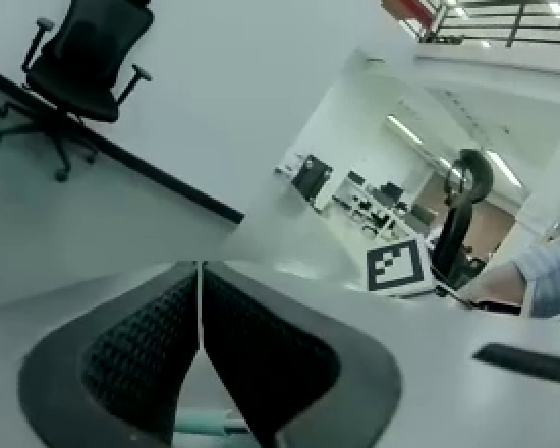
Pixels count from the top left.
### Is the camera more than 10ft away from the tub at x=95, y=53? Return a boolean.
This photo doesn't show any tub.

### Pixel x=3, y=127 — depth? Reply in plain English.
The camera is 3.8ft from pixel x=3, y=127.

